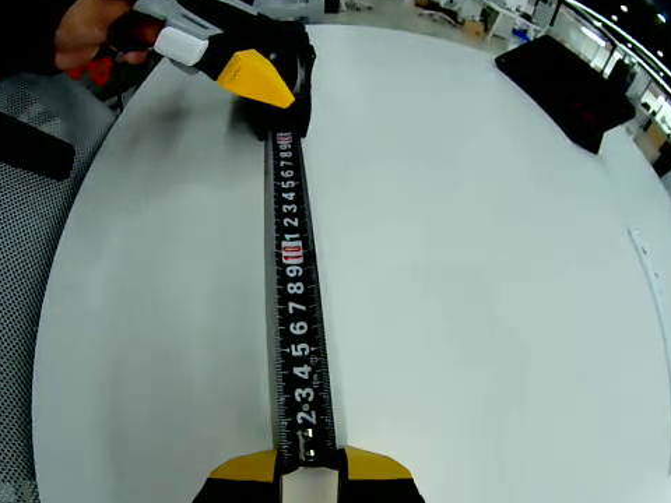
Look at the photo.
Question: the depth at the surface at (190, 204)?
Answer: around 18.2 cm

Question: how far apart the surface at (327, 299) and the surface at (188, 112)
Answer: around 23.7 cm

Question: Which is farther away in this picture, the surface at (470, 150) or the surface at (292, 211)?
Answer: the surface at (470, 150)

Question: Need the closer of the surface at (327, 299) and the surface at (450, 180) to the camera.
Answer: the surface at (327, 299)

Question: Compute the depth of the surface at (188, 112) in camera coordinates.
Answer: around 24.6 cm

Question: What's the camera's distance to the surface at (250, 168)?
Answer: around 20.0 cm

